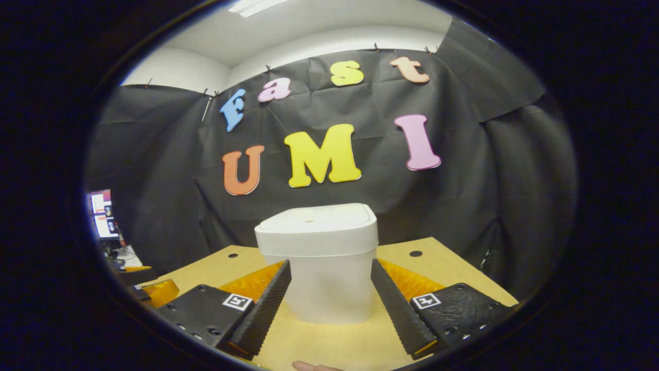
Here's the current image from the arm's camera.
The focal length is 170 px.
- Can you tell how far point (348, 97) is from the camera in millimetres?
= 742
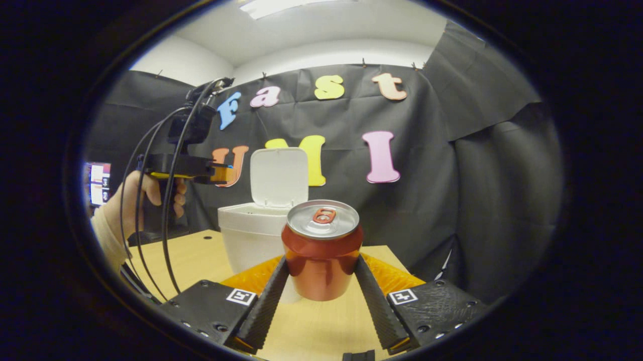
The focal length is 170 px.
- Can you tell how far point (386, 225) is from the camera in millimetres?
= 751
